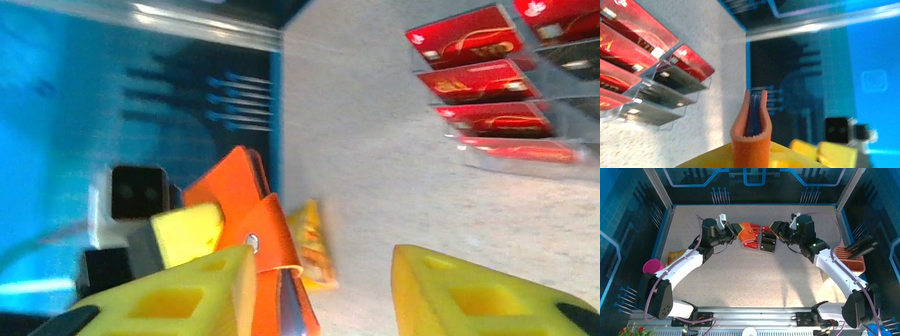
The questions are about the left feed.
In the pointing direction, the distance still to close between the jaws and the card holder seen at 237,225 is 8.8 cm.
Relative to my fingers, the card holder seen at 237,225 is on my left.
